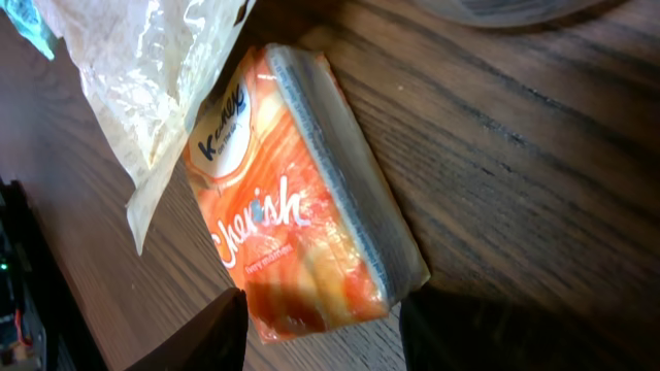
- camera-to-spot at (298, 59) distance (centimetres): 8.9
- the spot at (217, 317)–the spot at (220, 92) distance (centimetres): 6.2
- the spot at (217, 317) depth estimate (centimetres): 7.3
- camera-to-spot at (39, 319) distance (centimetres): 29.4
